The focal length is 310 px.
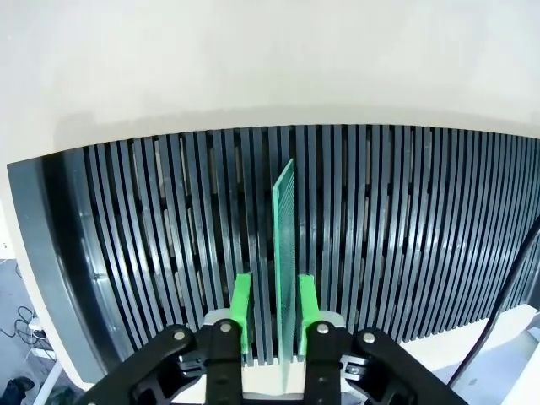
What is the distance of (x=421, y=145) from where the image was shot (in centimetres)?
17.9

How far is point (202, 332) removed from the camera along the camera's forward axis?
103mm

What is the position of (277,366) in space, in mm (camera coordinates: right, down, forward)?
(7, 137, 239)

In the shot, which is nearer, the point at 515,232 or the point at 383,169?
the point at 383,169

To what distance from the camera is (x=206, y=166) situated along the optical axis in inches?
6.75

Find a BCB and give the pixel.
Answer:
[284,254]

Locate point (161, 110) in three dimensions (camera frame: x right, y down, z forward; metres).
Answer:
(-0.069, -0.063, 0.179)

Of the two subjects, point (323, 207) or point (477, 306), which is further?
point (477, 306)

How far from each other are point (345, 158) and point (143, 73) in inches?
5.55

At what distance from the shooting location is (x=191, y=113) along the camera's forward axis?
18.1cm

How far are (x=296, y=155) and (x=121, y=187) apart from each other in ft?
0.36

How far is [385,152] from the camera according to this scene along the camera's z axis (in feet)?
0.59

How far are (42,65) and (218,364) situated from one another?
0.23 meters

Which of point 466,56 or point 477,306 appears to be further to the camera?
point 477,306

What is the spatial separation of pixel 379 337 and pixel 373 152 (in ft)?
0.39

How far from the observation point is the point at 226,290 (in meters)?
0.20

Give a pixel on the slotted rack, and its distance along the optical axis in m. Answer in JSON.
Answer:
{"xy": [153, 254], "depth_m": 0.184}

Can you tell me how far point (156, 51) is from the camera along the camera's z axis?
0.17 m

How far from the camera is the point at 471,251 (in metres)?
0.21
